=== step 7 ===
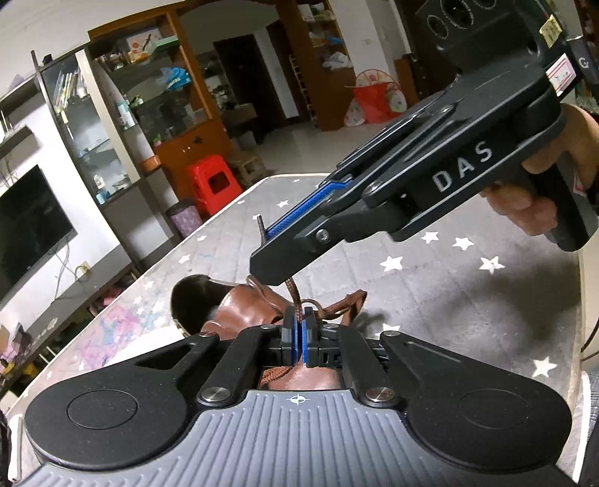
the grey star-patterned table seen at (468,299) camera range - 0.7 feet
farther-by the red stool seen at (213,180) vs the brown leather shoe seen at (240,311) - 6.4 feet
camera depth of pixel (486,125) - 0.2 feet
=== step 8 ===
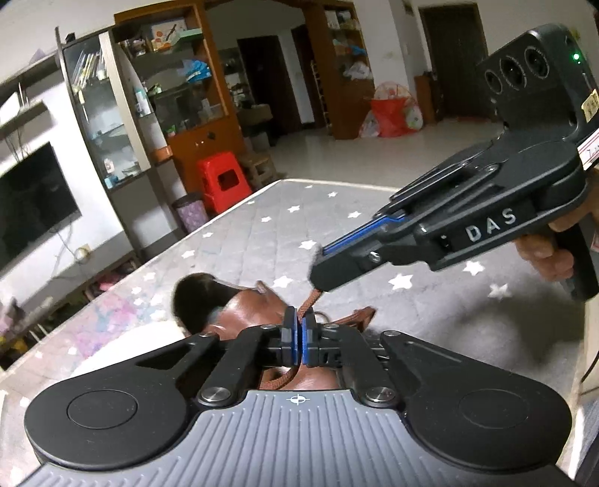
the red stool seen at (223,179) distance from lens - 7.1 feet
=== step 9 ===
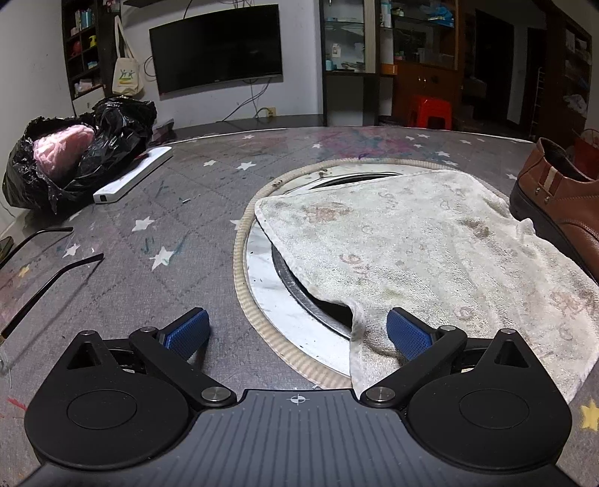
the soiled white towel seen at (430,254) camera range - 0.6 feet
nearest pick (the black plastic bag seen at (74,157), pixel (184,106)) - The black plastic bag seen at (74,157)
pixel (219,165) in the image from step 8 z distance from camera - 6.9 feet
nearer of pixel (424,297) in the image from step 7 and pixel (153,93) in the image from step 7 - Pixel (424,297) in the image from step 7
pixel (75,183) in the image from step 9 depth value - 0.9 feet
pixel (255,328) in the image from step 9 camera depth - 0.5 feet
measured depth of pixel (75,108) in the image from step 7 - 4.1 feet
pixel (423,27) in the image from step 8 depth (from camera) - 9.4 feet
